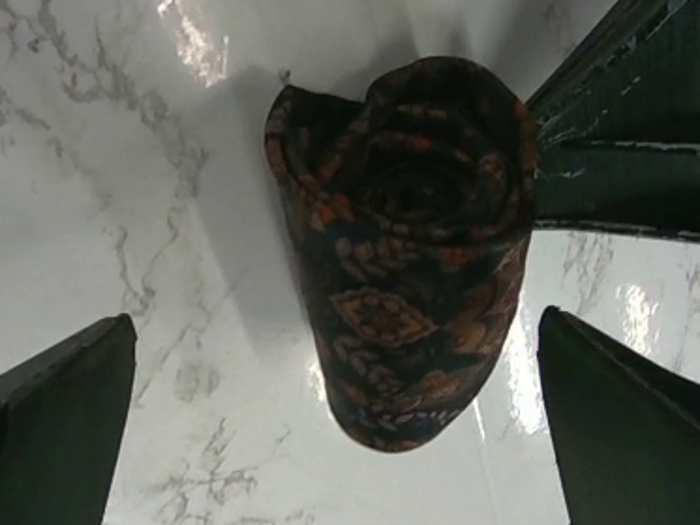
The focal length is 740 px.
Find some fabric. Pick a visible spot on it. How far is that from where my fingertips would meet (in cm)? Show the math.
Where the fingertips would meet: pixel (333, 333), depth ≈ 14.9 cm
Fabric: pixel (408, 186), depth ≈ 16.1 cm
Forward = object depth - fingertip depth = 16.1 - 14.9 = 1.2 cm
Right of the fingertips ≈ 1.6 cm
Down from the fingertips ≈ -3.0 cm
Straight-line distance = √(forward² + right² + down²) = √(1.2² + 1.6² + (-3.0)²) = 3.6 cm
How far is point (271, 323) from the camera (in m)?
0.206
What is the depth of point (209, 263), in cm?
19.0
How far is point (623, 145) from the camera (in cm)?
17.7
